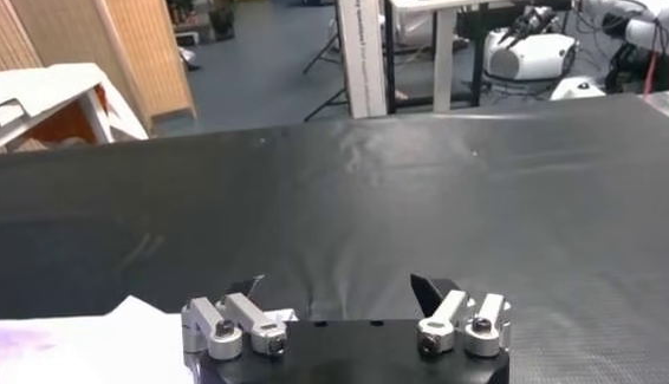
farther-by the spot at [494, 240] vs the T-shirt seen at [71, 353]:
63 mm
the spot at [487, 0] depth (from camera):
1148 mm
Euclidean the T-shirt seen at [71, 353]–the spot at [11, 41]:
2406 mm
the spot at [297, 26] to the spot at [487, 0] straight line:
3954 mm
